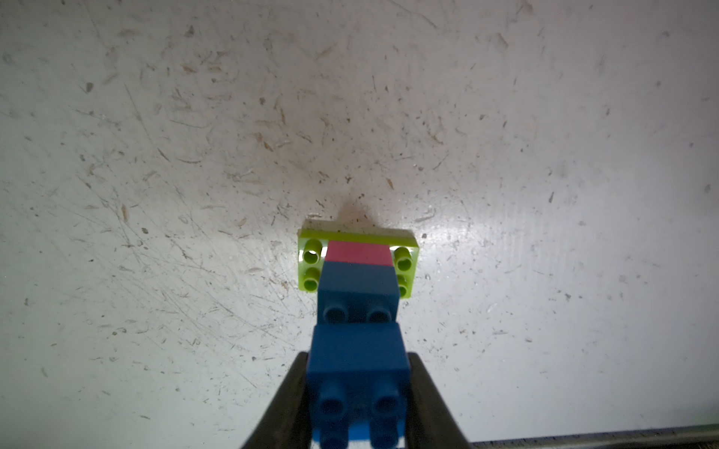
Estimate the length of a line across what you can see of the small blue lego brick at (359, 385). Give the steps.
Real span ≈ 3.0 cm
Edges: (307, 385), (409, 385)
Apparent span = 409 − 307 = 102 px
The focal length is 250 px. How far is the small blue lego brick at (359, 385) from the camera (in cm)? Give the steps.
Distance = focal length × real span / apparent span = 250 × 3.0 / 102 = 7.4 cm
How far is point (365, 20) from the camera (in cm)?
10.1
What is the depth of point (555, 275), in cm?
14.6
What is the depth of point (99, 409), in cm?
19.4
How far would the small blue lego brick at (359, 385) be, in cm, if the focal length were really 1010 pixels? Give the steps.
Distance = focal length × real span / apparent span = 1010 × 3.0 / 102 = 29.7 cm
